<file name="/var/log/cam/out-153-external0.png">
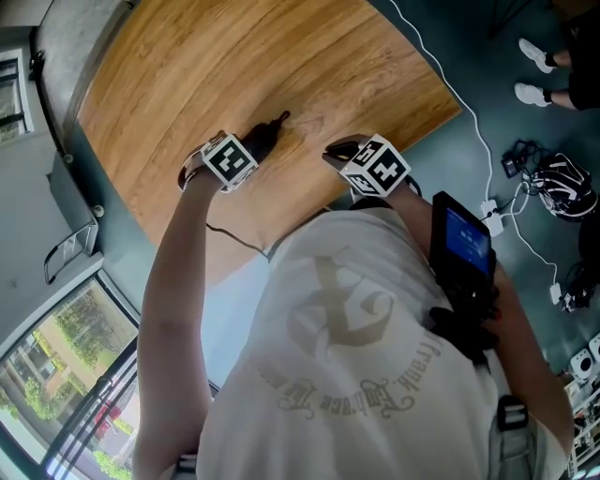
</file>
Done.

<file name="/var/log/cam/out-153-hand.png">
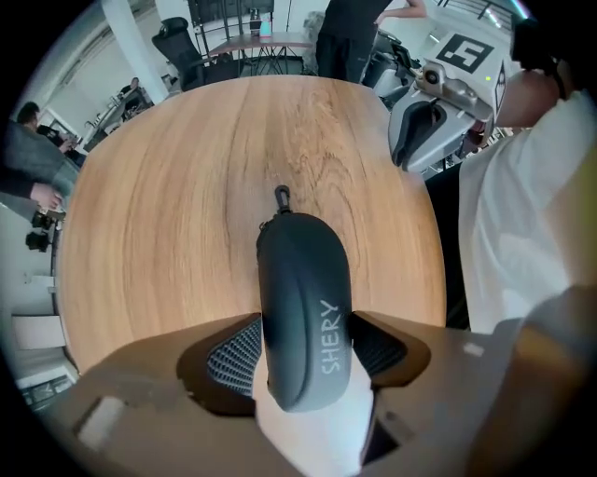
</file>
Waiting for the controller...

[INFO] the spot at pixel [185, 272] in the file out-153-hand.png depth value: 0.124 metres.
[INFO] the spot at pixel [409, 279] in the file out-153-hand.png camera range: 0.155 metres.
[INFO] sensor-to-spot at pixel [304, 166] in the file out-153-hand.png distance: 0.162 metres.
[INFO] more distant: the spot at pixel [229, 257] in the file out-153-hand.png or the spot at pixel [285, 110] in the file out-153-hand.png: The spot at pixel [285, 110] in the file out-153-hand.png.
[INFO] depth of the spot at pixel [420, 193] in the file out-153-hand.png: 0.183 metres.
